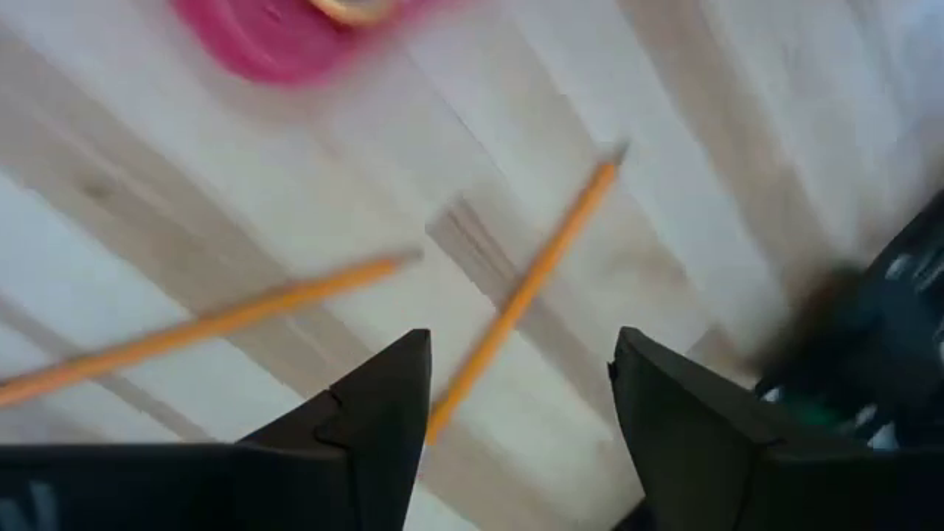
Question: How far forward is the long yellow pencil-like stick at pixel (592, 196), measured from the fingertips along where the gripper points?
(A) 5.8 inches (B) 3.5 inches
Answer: A

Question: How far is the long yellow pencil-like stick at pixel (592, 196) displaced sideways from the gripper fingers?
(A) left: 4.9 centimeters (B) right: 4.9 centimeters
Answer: B

